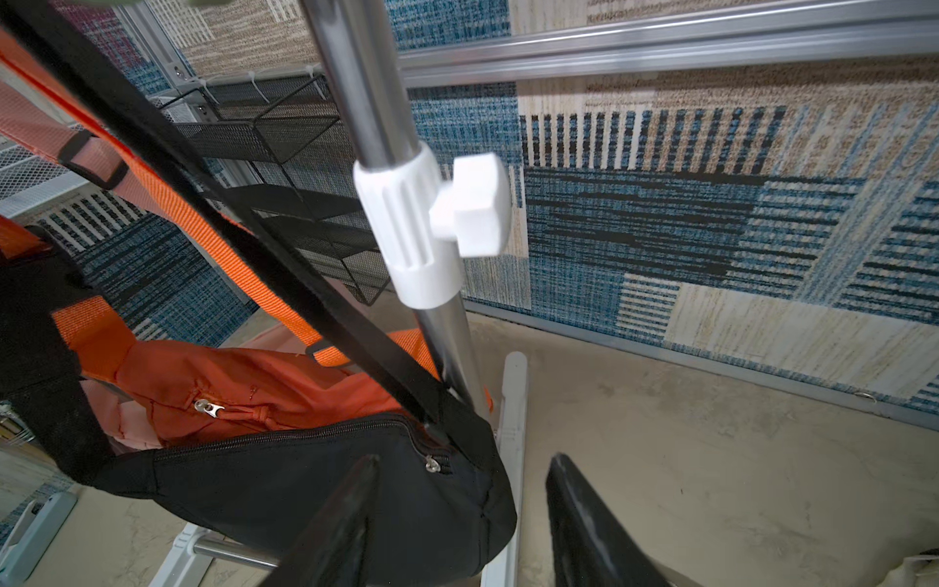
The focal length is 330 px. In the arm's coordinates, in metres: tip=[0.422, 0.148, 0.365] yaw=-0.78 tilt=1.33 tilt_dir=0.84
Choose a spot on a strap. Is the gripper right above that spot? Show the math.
Strap: at (324, 302)
Where the gripper would land: below the picture
Offset right in the picture ≈ -0.052 m
Offset up in the picture ≈ 0.054 m
Picture right, in the arm's axes = (cos(yaw), sin(yaw)) = (cos(-0.78), sin(-0.78)) = (0.711, -0.703)
Picture up, in the arm's axes = (-sin(yaw), cos(yaw)) = (0.703, 0.711)
Move = offset right × picture right + offset up × picture up = -0.052 × (0.711, -0.703) + 0.054 × (0.703, 0.711) = (0.001, 0.075) m
Target = tip + move = (0.422, 0.148) + (0.001, 0.075) = (0.423, 0.223) m
Length of the move = √(0.001² + 0.075²) = 0.075 m
Lined up (within 0.02 m)? 0.075 ≥ 0.02, so no
